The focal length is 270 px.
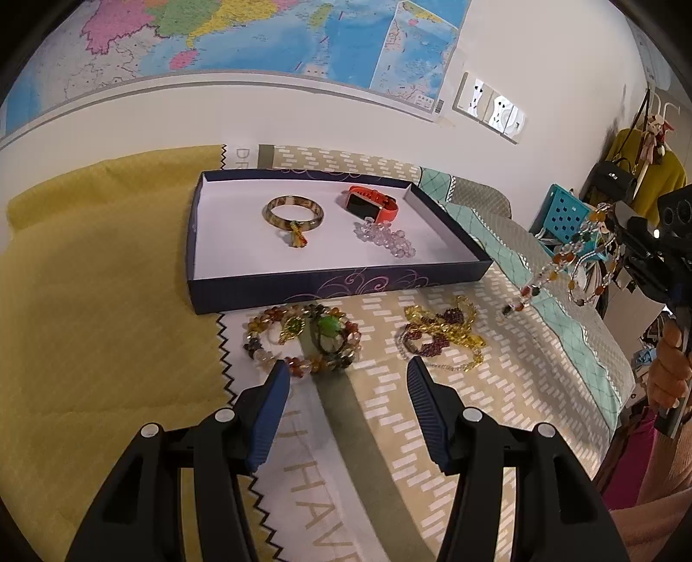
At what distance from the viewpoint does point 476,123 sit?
1.364ft

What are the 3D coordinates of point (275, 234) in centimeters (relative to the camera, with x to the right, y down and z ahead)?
(-6.8, -6.1, 24.1)

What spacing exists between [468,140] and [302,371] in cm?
55.4

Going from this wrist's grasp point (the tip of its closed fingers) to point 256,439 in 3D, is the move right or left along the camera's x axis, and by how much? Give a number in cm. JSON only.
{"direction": "left", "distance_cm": 2.7}

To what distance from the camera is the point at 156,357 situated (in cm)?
13.1

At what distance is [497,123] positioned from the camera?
0.423 meters

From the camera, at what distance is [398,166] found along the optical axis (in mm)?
422

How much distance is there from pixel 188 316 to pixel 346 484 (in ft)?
0.475

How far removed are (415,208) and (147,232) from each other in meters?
0.350

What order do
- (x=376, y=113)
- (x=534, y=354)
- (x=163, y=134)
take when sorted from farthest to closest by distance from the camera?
(x=376, y=113)
(x=163, y=134)
(x=534, y=354)

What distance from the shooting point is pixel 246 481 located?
0.336 ft

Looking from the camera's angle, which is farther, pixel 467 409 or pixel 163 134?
pixel 163 134

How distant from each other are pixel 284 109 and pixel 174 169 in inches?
6.89

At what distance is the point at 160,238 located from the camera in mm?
203

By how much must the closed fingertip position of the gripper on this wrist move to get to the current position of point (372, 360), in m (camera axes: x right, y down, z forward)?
(0.017, 0.007, 0.045)

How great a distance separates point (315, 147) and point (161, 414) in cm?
39.1

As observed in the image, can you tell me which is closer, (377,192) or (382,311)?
(382,311)

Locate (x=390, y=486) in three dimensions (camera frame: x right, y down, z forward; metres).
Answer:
(0.024, 0.103, 0.118)

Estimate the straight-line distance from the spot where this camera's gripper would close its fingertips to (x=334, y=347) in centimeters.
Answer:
4.5

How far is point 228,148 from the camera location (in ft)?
0.970

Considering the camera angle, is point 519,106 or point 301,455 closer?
point 301,455

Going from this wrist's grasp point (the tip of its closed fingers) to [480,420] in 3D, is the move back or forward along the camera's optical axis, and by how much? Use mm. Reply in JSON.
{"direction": "back", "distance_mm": 61}

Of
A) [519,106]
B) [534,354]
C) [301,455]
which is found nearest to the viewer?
[301,455]

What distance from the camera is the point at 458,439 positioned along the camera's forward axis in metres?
0.068

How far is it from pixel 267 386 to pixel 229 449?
0.032 meters

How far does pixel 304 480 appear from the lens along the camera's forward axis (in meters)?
0.111

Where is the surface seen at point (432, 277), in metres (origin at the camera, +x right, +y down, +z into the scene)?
(0.081, -0.020, 0.239)
